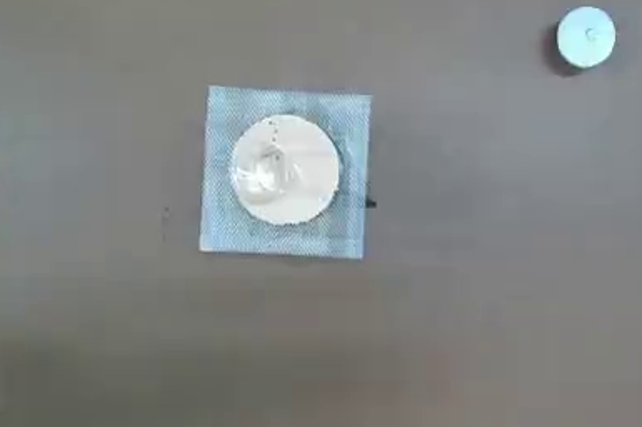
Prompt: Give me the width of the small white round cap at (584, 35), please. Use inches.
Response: about 2 in

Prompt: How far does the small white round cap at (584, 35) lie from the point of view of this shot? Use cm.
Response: about 57 cm

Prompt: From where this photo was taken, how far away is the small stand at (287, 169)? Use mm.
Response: about 493 mm

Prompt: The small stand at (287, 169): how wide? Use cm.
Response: about 8 cm

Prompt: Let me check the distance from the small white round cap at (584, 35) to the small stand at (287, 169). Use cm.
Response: about 29 cm

